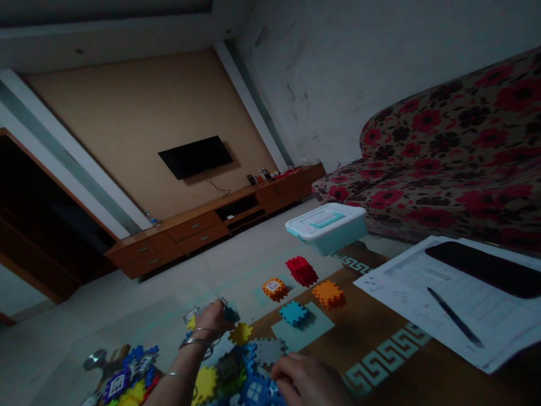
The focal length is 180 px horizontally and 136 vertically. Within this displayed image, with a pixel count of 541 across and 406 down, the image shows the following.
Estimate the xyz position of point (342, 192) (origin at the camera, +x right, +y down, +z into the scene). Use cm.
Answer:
(43.5, -8.6, 115.8)

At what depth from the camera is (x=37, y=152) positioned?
1.353 meters

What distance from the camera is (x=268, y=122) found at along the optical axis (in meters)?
2.323

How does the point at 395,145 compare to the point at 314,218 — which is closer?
the point at 314,218

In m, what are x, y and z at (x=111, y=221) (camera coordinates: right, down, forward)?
(-1.812, 0.274, 1.856)

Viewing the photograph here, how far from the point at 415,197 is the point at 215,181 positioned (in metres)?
1.948

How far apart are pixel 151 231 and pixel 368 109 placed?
2705 mm

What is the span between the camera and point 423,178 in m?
1.077

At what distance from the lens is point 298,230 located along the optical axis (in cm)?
62.5

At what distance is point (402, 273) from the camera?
472 millimetres

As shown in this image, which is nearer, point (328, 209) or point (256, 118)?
point (328, 209)

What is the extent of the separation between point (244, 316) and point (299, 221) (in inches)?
31.62

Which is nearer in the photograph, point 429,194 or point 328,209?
point 328,209

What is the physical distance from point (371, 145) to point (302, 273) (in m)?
1.435

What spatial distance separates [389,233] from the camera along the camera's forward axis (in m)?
1.097

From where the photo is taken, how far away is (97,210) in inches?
68.38

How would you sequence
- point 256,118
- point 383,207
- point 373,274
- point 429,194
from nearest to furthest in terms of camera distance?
point 373,274, point 429,194, point 383,207, point 256,118

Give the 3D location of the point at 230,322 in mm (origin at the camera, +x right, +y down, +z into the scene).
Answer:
(-97, 375, 422)

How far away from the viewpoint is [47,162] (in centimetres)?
140.5

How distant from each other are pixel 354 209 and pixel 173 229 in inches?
66.23

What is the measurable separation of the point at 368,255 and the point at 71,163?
243.7 centimetres

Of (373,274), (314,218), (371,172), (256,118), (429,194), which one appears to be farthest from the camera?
(256,118)

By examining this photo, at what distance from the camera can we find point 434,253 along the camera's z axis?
0.895m
